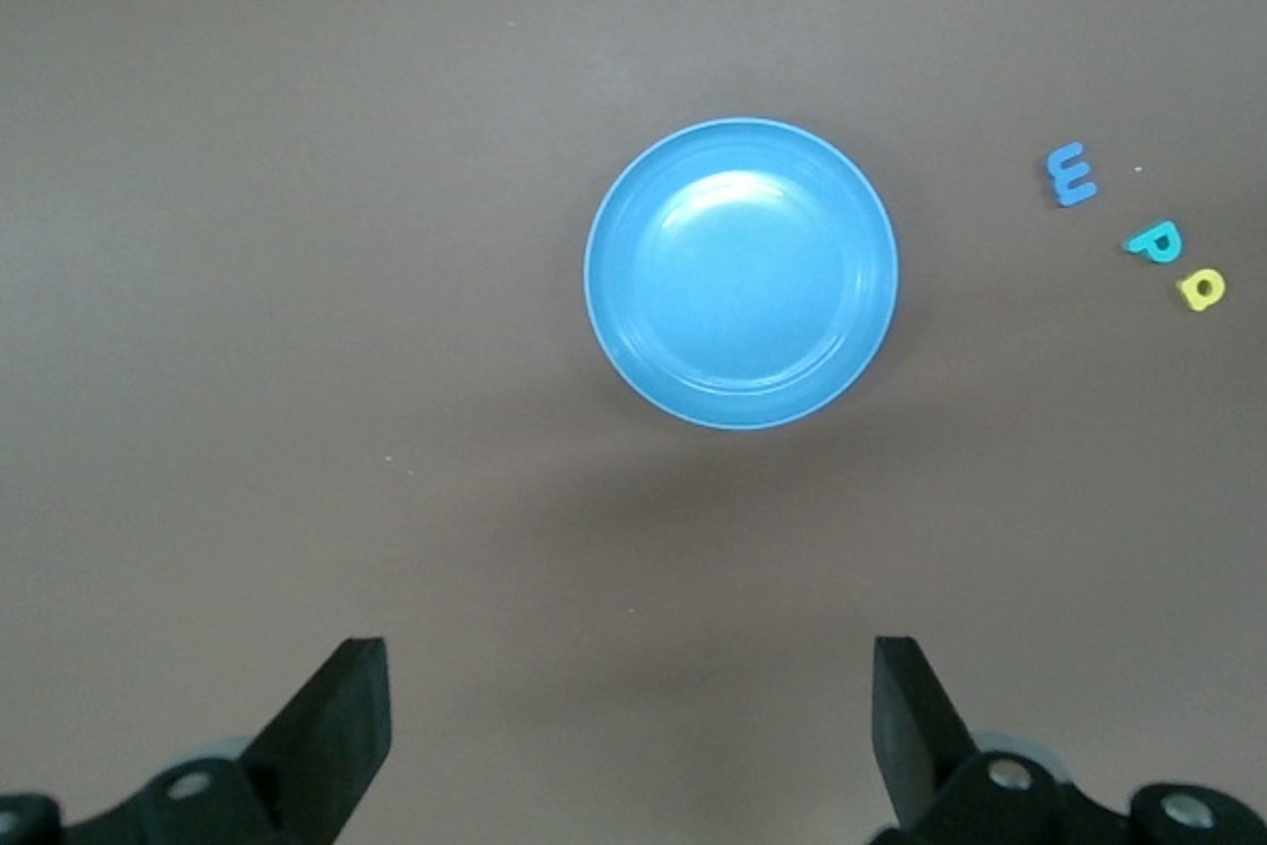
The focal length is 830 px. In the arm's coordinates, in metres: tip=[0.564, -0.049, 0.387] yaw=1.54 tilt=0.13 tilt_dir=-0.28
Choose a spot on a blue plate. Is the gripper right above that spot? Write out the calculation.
Blue plate: at (743, 249)
Going straight down, the gripper lands at: (688, 316)
Offset right in the picture: about 0.037 m
Offset up in the picture: about 0.043 m
Picture right, in the arm's axes = (cos(yaw), sin(yaw)) = (cos(1.54), sin(1.54)) = (0.031, 1.000)
Picture up, in the arm's axes = (-sin(yaw), cos(yaw)) = (-1.000, 0.031)
Move = offset right * picture right + offset up * picture up = 0.037 * (0.031, 1.000) + 0.043 * (-1.000, 0.031) = (-0.042, 0.038) m
Goal = tip + move = (0.564, -0.049) + (-0.042, 0.038) = (0.522, -0.011) m
Length of the move = sqrt((-0.042)^2 + 0.038^2) = 0.057 m
Lined up (within 0.02 m)? 0.057 >= 0.02, so no
